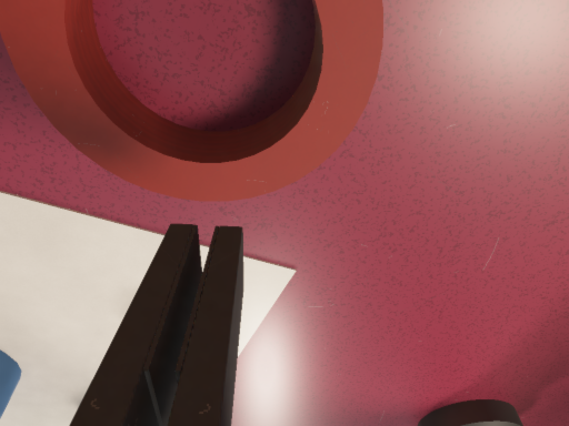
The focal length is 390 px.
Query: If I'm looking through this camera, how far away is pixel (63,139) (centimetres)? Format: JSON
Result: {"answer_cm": 16.1}
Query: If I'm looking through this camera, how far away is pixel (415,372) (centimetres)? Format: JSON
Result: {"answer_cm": 30.2}
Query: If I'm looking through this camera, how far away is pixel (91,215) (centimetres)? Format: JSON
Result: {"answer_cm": 18.7}
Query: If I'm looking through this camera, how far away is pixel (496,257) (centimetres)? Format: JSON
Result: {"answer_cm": 22.0}
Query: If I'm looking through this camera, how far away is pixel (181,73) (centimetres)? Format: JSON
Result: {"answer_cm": 14.6}
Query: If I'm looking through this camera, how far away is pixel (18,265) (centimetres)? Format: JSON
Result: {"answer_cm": 20.6}
